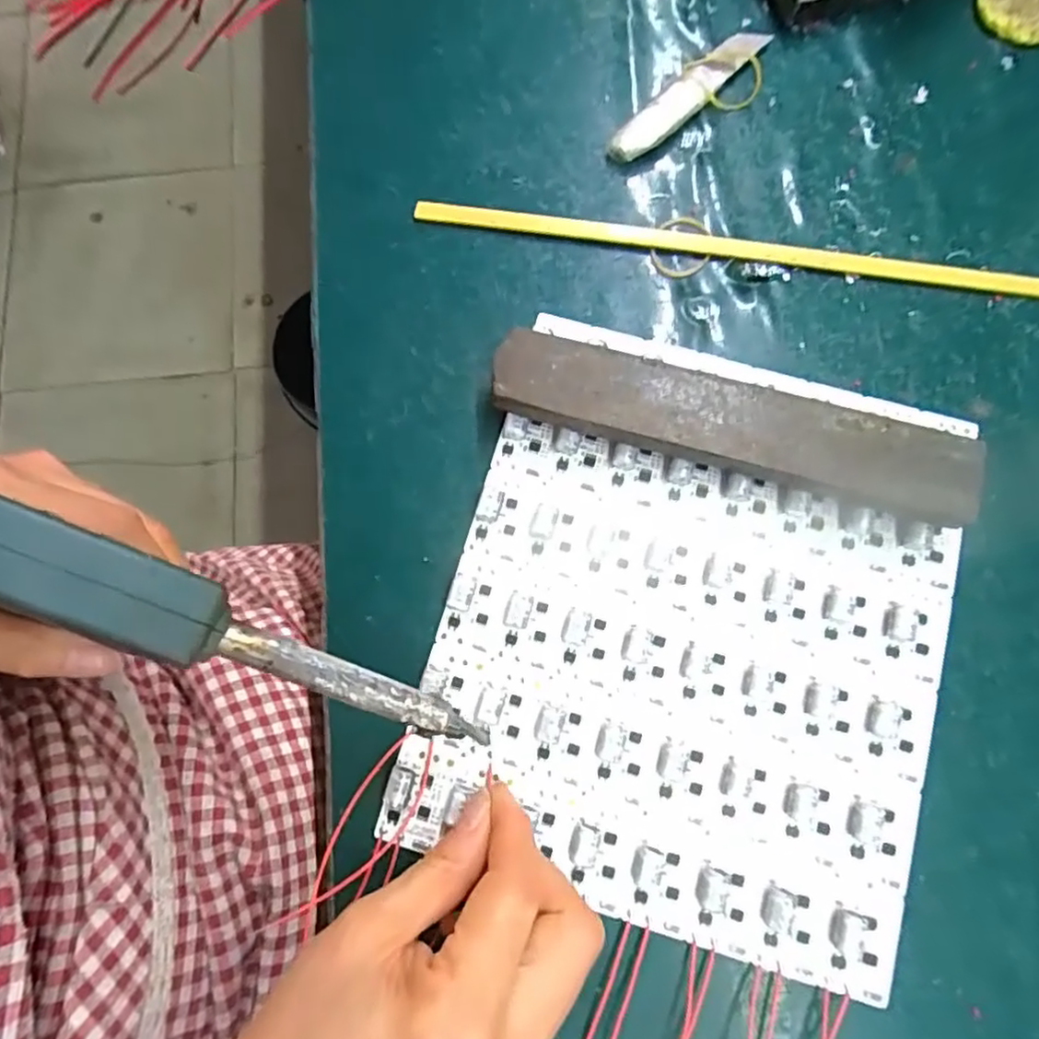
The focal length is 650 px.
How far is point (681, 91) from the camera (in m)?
0.323
